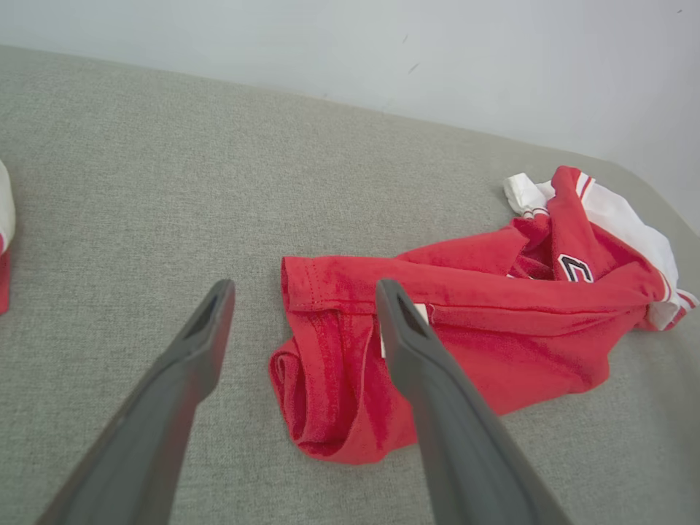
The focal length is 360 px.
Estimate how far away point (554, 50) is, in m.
0.522
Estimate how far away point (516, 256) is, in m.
0.234
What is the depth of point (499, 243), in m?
0.236
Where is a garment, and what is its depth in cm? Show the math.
Location: (534, 290)
Endpoints: (448, 240), (509, 411)
Size in pixels = √((509 − 448)² + (411 − 240)²) = 182 px
True size ≈ 10.6 cm
Distance = focal length × true size / size in pixels = 360 × 10.6 / 182 = 21.0 cm
